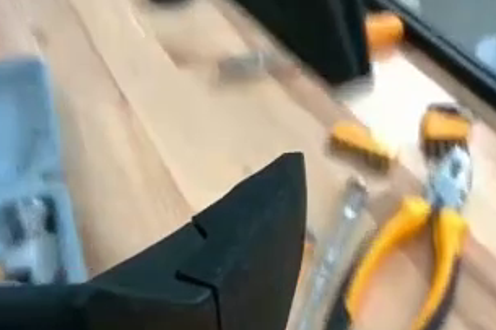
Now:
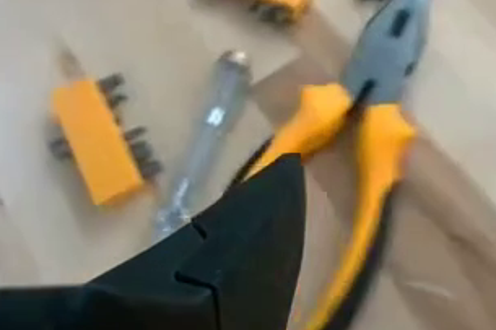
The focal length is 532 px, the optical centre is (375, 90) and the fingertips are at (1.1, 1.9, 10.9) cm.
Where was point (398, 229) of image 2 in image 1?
[461, 289]
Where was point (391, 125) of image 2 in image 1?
[455, 220]
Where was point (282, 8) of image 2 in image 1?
[381, 158]
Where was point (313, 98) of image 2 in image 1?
[407, 200]
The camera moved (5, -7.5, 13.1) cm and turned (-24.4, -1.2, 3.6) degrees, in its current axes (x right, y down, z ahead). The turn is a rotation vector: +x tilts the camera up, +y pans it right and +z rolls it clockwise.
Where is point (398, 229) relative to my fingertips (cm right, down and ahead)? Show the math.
In image 1: (461, 289)
Lens distortion: small
Without the rotation = (461, 289) rotated by (24.4, 1.2, -3.6) degrees = (472, 48)
Shift in y = 48 - 229 = -181 px
Pixels from centre = 48 - 90 = -42 px
Depth = (focal length × move down - pixels from centre × move ahead) / shift = (532 × (-7.5) - (-42) × 13.1) / (-181) = (-3990 - (-550.2)) / (-181) = -3439.8 / (-181) = 19.0 cm
Right of the camera = (x - centre x) × depth / focal length = (398 - 375) × 19.0 / 532 = 0.8 cm
Down from the camera = (y - centre y) × depth / focal length = (229 - 90) × 19.0 / 532 = 5.0 cm
Offset = (right, down, depth) - fingertips = (0.8, 5.0, 19.0) - (1.1, 1.9, 10.9) = (-0.3, 3.1, 8.1) cm
Between the fingers? no
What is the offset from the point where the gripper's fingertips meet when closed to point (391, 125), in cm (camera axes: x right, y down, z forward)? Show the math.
In image 1: (455, 220)
Lens distortion: small
Without the rotation = (455, 220) rotated by (24.4, 1.2, -3.6) degrees = (467, -16)
Shift in y = -16 - 125 = -141 px
Pixels from centre = -16 - 90 = -106 px
Depth = (focal length × move down - pixels from centre × move ahead) / shift = (532 × (-7.5) - (-106) × 13.1) / (-141) = (-3990 - (-1388.6)) / (-141) = -2601.4 / (-141) = 18.4 cm
Right of the camera = (x - centre x) × depth / focal length = (391 - 375) × 18.4 / 532 = 0.6 cm
Down from the camera = (y - centre y) × depth / focal length = (125 - 90) × 18.4 / 532 = 1.2 cm
Offset = (right, down, depth) - fingertips = (0.6, 1.2, 18.4) - (1.1, 1.9, 10.9) = (-0.5, -0.7, 7.5) cm
Between the fingers? no
